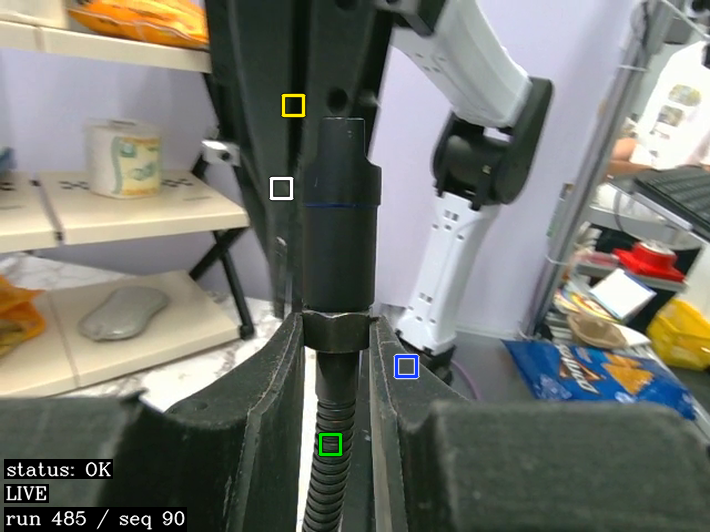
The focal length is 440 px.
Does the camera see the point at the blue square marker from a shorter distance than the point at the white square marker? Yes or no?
Yes.
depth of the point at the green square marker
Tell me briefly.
14 cm or so.
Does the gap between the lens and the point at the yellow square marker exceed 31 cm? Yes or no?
No.
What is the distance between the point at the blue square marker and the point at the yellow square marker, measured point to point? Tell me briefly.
~11 cm
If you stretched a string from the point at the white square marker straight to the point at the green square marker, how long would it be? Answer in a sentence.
It comes to 9 cm.
